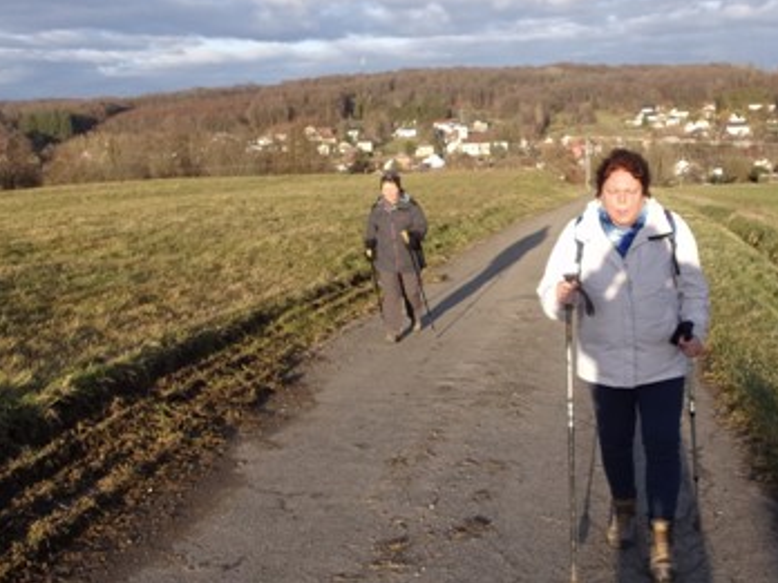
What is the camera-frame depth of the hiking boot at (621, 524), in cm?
419.7
